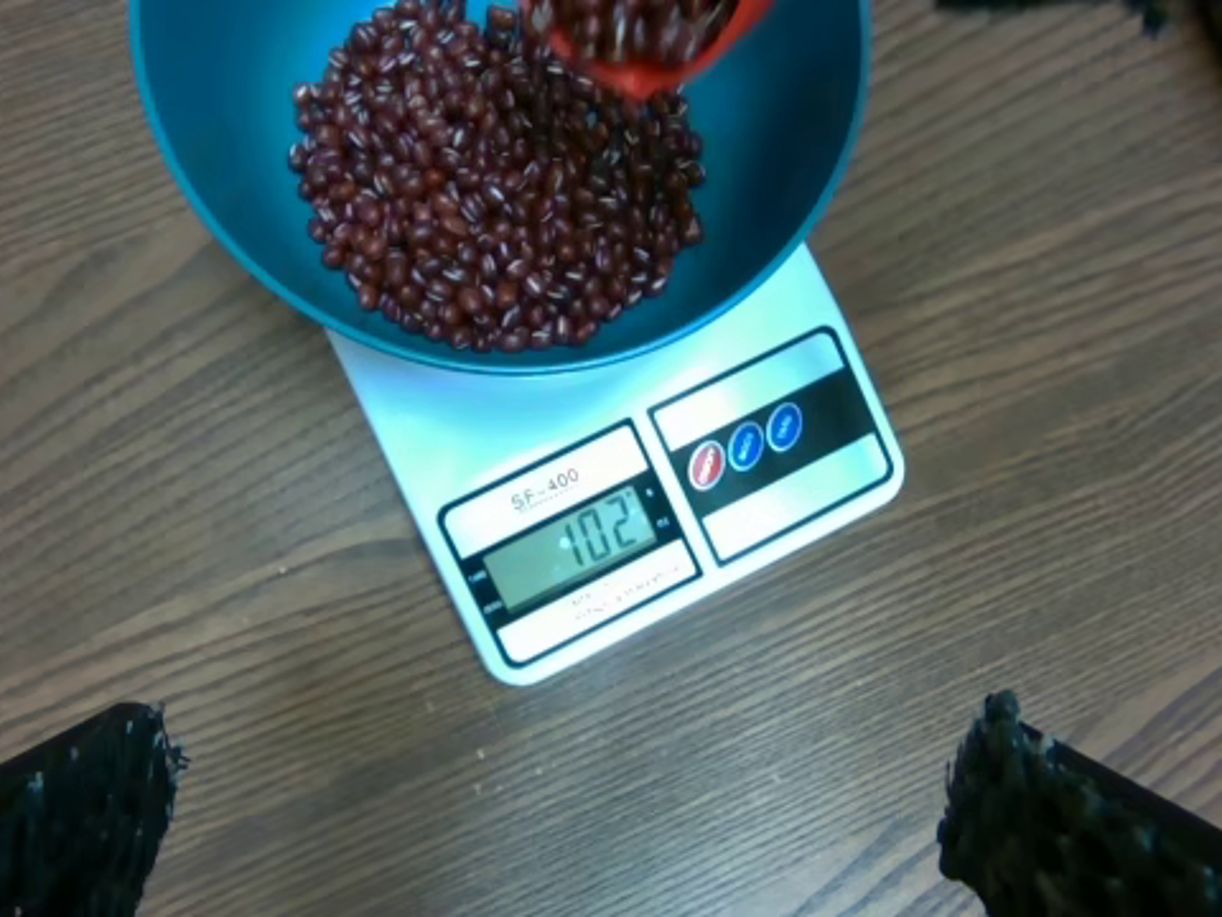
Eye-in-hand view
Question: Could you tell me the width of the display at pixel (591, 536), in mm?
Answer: 20 millimeters

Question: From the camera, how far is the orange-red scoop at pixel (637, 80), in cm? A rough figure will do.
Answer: 16 centimeters

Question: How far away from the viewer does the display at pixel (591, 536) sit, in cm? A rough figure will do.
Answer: 26 centimeters

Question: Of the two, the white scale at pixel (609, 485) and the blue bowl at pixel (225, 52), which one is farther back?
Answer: the white scale

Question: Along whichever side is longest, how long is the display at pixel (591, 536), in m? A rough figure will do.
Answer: 0.05 meters

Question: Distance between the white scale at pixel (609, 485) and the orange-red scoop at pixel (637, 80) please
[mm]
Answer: 127 millimeters

